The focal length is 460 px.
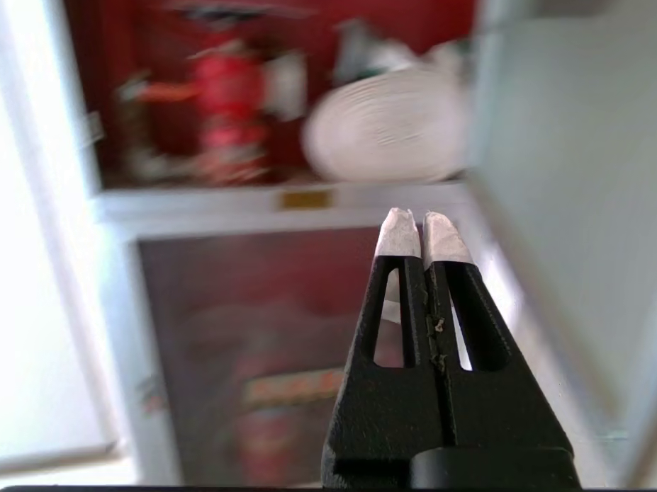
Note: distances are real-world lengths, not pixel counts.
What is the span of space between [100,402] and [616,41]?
1.270 metres

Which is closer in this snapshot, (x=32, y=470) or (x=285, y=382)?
(x=285, y=382)

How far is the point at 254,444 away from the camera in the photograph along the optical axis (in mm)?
1041

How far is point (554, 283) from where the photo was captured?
1.694 ft

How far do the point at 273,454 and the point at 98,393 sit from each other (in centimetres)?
45.5

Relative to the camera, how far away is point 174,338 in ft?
2.882

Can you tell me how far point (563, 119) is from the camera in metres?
0.494

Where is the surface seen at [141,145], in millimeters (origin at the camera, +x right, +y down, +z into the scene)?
(-302, -165, 789)

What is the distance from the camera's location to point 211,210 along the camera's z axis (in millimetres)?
771

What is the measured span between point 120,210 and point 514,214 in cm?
59.4

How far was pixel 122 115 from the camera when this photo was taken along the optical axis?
759 mm

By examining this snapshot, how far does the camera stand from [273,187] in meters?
0.785

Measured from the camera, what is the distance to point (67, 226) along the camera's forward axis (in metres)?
0.957

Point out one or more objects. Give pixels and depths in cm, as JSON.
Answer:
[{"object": "open door", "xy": [562, 165], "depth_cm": 49.9}]

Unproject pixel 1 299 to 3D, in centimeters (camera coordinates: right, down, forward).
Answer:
(-67.0, 11.1, 103.0)

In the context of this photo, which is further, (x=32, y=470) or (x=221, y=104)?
(x=32, y=470)

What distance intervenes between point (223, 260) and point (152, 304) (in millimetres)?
149
